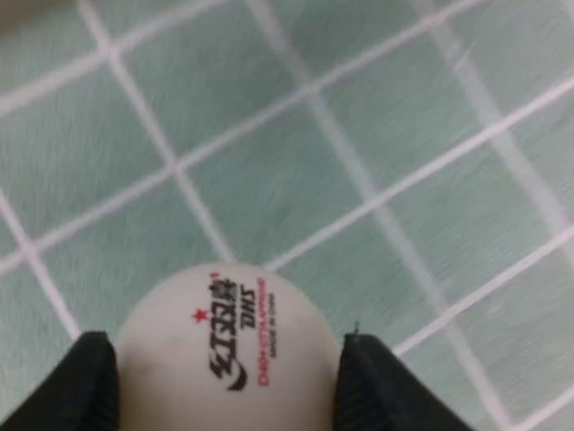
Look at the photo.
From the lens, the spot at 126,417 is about 11.6cm away.
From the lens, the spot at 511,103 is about 22.6cm away.
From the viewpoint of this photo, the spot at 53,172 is 18.9cm away.
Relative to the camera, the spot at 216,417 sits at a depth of 11.0cm.
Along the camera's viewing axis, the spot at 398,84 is 21.8cm out.
